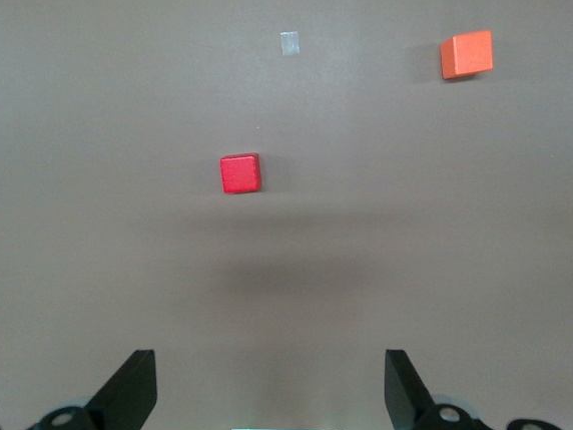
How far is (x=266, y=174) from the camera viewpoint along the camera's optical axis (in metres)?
0.58

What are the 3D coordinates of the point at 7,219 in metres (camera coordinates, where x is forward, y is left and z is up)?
(0.611, 0.435, -0.006)

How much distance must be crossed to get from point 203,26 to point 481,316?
0.61 m

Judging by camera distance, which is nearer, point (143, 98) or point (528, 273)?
point (143, 98)

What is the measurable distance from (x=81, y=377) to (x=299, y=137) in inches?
21.53

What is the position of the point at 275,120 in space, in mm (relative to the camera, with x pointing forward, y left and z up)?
(565, 15, 137)

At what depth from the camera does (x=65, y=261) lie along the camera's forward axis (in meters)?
0.62

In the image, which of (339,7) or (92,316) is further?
(92,316)

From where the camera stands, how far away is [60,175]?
23.33 inches

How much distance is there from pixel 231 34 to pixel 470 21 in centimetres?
33.2

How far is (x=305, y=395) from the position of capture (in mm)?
664

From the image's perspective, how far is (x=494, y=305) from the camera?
2.024 ft

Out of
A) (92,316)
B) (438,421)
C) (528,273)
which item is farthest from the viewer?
(92,316)

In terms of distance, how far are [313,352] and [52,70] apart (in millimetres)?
584

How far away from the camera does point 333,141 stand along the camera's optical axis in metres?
0.57

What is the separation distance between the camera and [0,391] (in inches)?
26.80

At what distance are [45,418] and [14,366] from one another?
2.359 ft

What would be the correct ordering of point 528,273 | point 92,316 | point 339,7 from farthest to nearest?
point 92,316 > point 528,273 > point 339,7

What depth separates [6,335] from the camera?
0.66 m

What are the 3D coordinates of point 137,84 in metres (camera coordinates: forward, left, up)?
(0.560, 0.214, 0.188)

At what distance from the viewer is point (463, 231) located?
23.30 inches

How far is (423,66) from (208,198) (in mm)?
367

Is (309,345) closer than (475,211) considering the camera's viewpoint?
No
